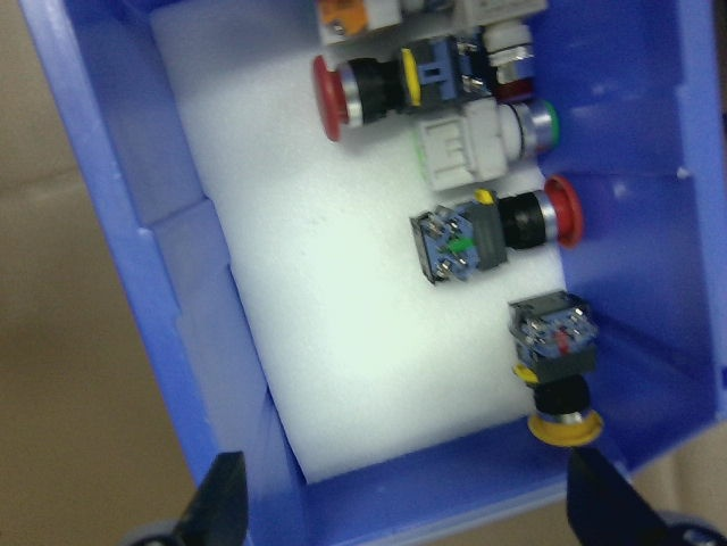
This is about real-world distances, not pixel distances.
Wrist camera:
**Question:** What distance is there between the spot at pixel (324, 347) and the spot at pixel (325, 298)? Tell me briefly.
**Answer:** 2.9 centimetres

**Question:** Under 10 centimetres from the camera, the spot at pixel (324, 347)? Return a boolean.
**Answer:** false

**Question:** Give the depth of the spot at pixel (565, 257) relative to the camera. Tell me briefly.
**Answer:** Roughly 29.4 centimetres.

